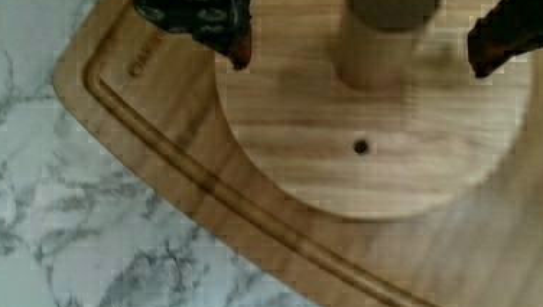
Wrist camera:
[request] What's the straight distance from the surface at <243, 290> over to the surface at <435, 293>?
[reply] 9.5 centimetres
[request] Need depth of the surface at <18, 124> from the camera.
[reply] 25.9 centimetres
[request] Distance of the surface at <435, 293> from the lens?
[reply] 21.0 centimetres
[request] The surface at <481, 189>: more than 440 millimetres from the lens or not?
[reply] no
